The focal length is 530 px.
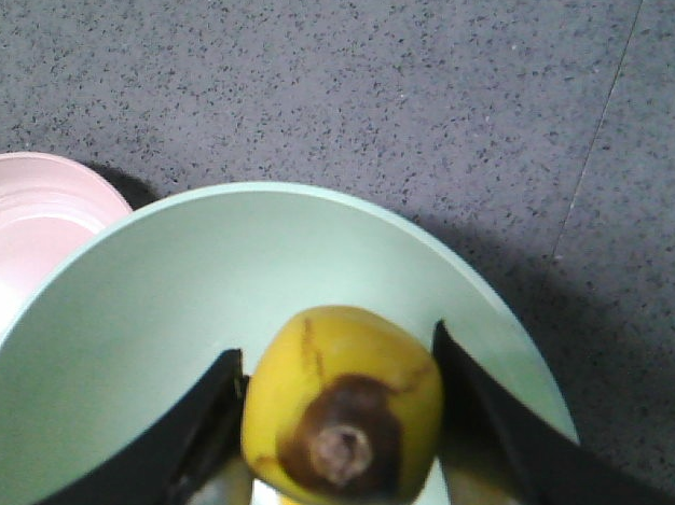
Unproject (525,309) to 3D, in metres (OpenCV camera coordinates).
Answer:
(0.085, 0.026, 0.243)

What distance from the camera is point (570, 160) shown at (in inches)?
10.07

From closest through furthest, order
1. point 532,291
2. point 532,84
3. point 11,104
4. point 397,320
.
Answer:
1. point 397,320
2. point 532,291
3. point 532,84
4. point 11,104

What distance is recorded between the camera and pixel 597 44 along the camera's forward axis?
267 millimetres

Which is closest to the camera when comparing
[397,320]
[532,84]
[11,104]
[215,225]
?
[215,225]

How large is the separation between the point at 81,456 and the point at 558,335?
0.206 m

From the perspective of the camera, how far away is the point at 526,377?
0.497 ft

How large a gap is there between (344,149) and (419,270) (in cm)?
12.3

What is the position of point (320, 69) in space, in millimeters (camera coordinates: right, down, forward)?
(-9, -103, 296)

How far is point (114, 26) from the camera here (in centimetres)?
33.2

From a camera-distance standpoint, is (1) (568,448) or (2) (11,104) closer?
(1) (568,448)

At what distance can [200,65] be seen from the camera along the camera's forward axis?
31.2cm

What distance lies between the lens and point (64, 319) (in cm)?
19.3

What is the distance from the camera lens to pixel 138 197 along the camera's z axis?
0.977 ft

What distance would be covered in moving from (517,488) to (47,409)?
0.620 ft

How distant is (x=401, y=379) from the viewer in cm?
8.5

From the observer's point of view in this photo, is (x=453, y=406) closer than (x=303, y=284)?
Yes

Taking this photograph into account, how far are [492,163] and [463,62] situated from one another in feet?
0.193

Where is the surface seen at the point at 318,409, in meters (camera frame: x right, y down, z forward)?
(-0.003, 0.023, 0.079)

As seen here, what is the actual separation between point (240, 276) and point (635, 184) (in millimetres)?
184

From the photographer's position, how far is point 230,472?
0.233ft

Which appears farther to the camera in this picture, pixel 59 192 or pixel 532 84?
pixel 59 192
